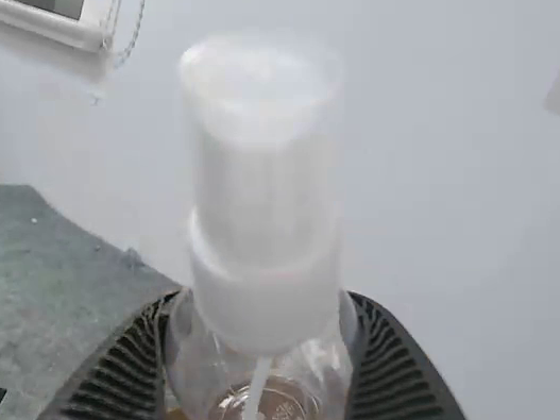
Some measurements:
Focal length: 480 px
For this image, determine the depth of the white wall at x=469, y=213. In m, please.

0.503 metres.

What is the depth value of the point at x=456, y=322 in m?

0.530 metres.

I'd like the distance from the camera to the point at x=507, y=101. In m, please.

0.466 metres.

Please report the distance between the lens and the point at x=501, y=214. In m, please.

0.488 metres.

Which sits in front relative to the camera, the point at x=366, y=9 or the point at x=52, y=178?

The point at x=366, y=9.

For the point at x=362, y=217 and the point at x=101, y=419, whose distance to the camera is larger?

The point at x=362, y=217.

